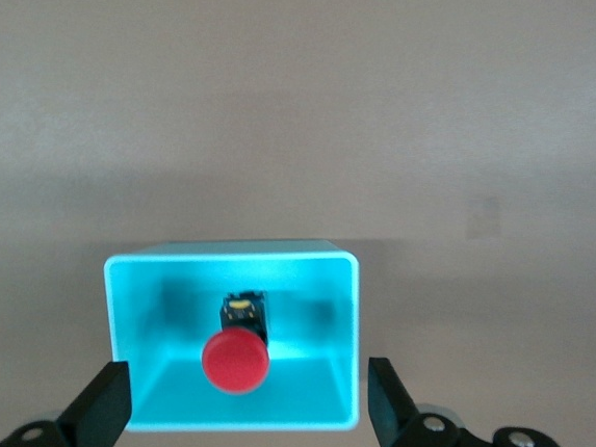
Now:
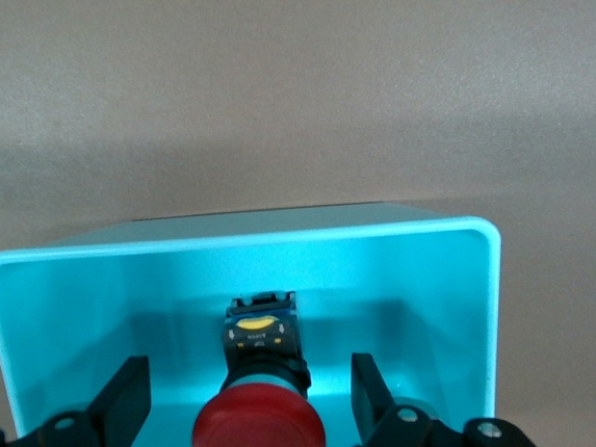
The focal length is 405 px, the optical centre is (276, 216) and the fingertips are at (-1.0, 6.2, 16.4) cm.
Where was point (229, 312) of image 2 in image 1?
[225, 300]
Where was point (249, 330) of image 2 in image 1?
[235, 308]
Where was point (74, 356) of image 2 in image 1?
[137, 316]
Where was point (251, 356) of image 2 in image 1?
[235, 323]
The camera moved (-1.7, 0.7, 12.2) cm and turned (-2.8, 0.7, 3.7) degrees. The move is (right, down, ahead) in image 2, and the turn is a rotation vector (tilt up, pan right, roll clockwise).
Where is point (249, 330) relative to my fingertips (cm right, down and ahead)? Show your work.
Same point in image 1: (235, 308)
Lens distortion: small
With the camera's turn undone = (235, 308) rotated by (2.8, -0.7, -3.7) degrees = (236, 290)
Disparity in y = 290 - 330 = -40 px
Pixels from centre = 290 - 216 = 74 px
Depth = (focal length · move down - pixels from centre · move ahead) / disparity = (405 · 0.7 - 74 · 12.2) / (-40) = (283.5 - 902.8) / (-40) = -619.3 / (-40) = 15.5 cm
Right of the camera = (x - centre x) · depth / focal length = (249 - 276) · 15.5 / 405 = -1.0 cm
Down from the camera = (y - centre y) · depth / focal length = (330 - 216) · 15.5 / 405 = 4.4 cm
Offset = (right, down, depth) - fingertips = (-1.0, 4.4, 15.5) - (-1.0, 6.2, 16.4) = (0.0, -1.8, -0.9) cm
Between the fingers? no
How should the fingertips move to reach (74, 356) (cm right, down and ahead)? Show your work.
Same point in image 1: (137, 316)
Lens distortion: small
With the camera's turn undone = (137, 316) rotated by (2.8, -0.7, -3.7) degrees = (139, 304)
Disparity in x = 139 - 74 = 65 px
Pixels from centre = 139 - 276 = -137 px
Depth = (focal length · move right - pixels from centre · move ahead) / disparity = (405 · (-1.7) - (-137) · 12.2) / 65 = (-688.5 - (-1671.4)) / 65 = 982.9 / 65 = 15.1 cm
Right of the camera = (x - centre x) · depth / focal length = (74 - 276) · 15.1 / 405 = -7.5 cm
Down from the camera = (y - centre y) · depth / focal length = (356 - 216) · 15.1 / 405 = 5.2 cm
Offset = (right, down, depth) - fingertips = (-7.5, 5.2, 15.1) - (-1.0, 6.2, 16.4) = (-6.5, -1.0, -1.3) cm
Between the fingers? no
